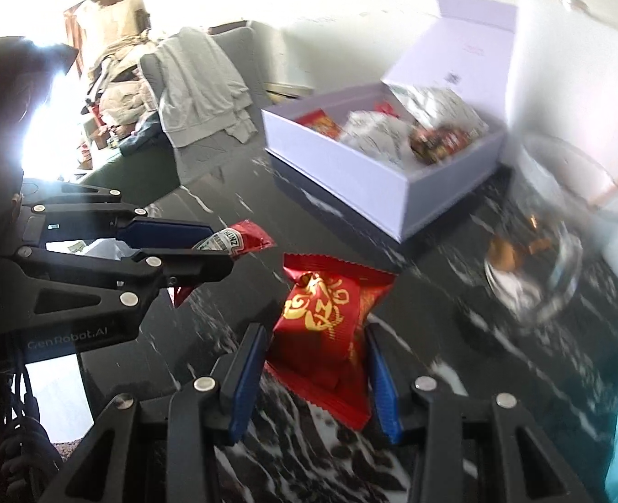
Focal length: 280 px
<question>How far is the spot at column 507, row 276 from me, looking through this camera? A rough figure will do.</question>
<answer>0.17 meters</answer>
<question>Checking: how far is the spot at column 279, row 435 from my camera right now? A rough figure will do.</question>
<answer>0.13 meters</answer>
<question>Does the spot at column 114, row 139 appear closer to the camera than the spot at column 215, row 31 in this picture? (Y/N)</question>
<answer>N</answer>
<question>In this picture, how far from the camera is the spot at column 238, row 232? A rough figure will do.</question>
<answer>0.16 meters</answer>
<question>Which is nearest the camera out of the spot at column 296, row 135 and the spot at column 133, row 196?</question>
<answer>the spot at column 296, row 135</answer>
